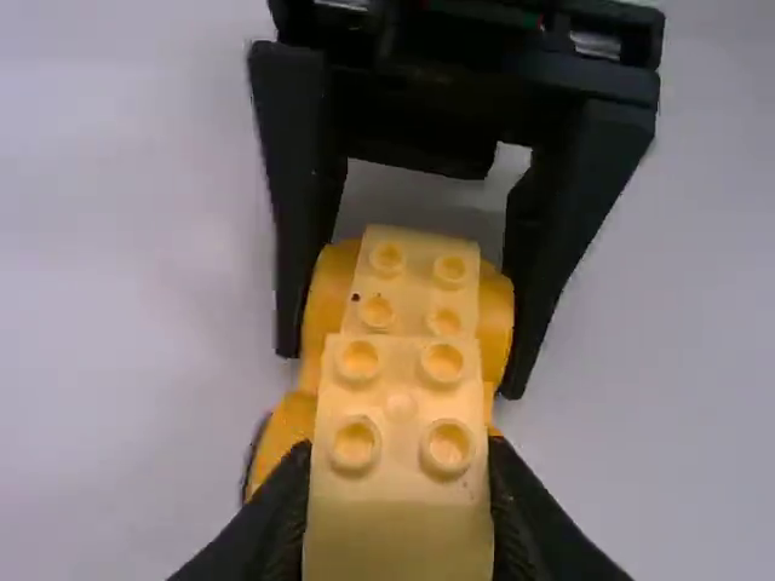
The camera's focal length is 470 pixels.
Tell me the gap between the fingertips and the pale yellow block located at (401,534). About 0.018 meters
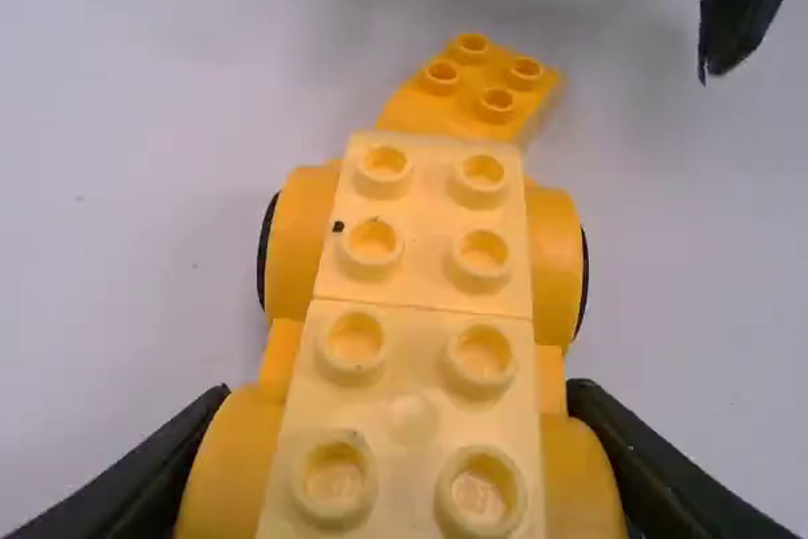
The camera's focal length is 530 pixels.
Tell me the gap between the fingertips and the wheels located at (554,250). About 0.040 meters
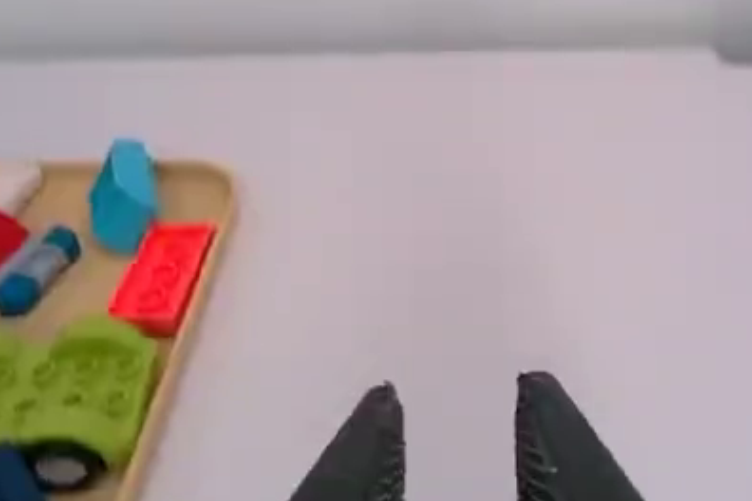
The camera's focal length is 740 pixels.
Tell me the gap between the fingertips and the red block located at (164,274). About 0.287 meters
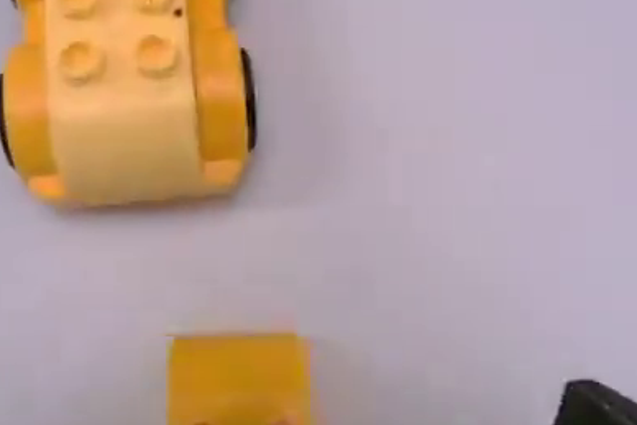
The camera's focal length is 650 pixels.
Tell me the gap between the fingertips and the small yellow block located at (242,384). About 0.042 meters
